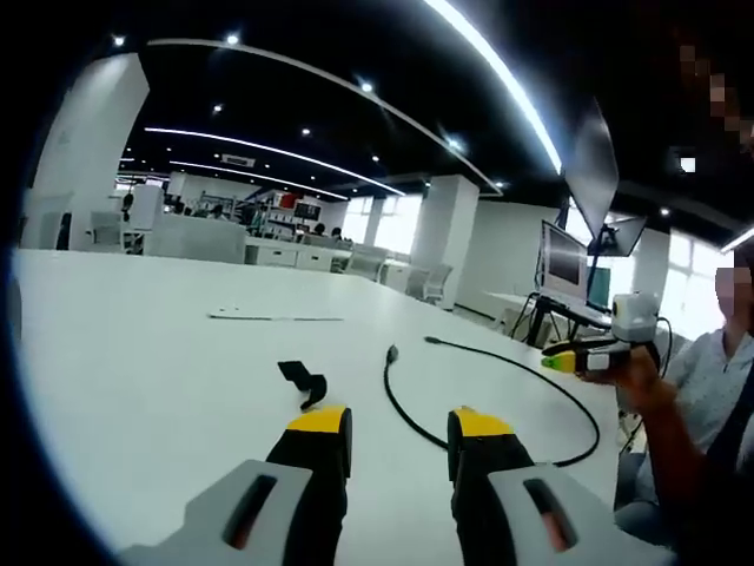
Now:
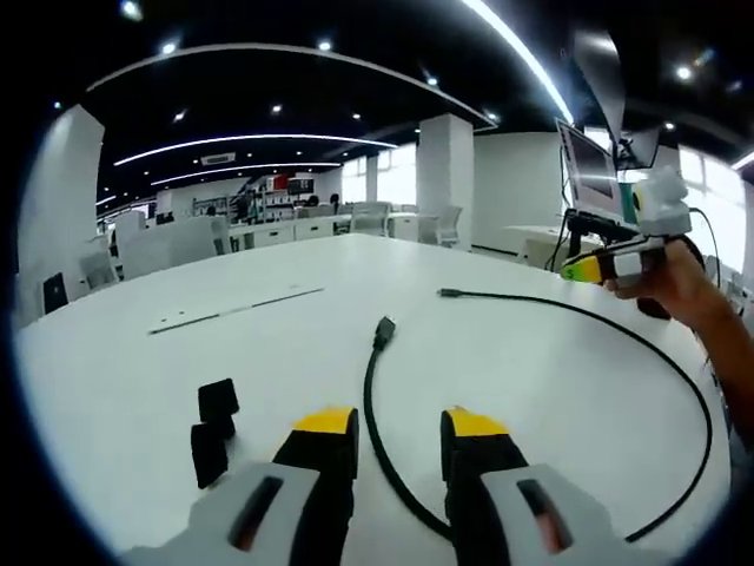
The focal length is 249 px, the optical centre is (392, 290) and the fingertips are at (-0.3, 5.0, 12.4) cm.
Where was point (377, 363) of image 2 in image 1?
[388, 372]
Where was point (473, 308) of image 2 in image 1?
[448, 353]
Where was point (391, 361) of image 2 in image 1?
[396, 372]
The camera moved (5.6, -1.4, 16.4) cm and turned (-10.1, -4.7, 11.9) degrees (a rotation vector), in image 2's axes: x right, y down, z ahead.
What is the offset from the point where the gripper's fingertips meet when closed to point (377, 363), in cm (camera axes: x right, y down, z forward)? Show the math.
Match in image 1: (388, 372)
Lens distortion: small
With the camera's turn undone = (388, 372) rotated by (10.1, 4.7, -11.9) degrees = (420, 323)
Parallax in x = 420 - 377 = 43 px
Pixels from centre = 420 - 392 = 28 px
Depth = (focal length * move right - pixels from centre * move ahead) / parallax = (249 * 5.6 - 28 * 16.4) / 43 = (1394.4 - 459.2) / 43 = 935.2 / 43 = 21.7 cm
Right of the camera ≈ -1.4 cm
Down from the camera ≈ 6.6 cm
Offset = (right, down, depth) - fingertips = (-1.4, 6.6, 21.7) - (-0.3, 5.0, 12.4) = (-1.1, 1.6, 9.3) cm
Would closing now pinch that exact spot? no
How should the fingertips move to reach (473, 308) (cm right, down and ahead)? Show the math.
Match in image 1: (448, 353)
Lens distortion: too large to triangulate
Estimated depth ≈ 32.1 cm
Right of the camera ≈ 10.7 cm
Down from the camera ≈ 2.4 cm
Offset = (right, down, depth) - fingertips = (10.7, 2.4, 32.1) - (-0.3, 5.0, 12.4) = (11.0, -2.6, 19.7) cm
Would closing now pinch that exact spot? no
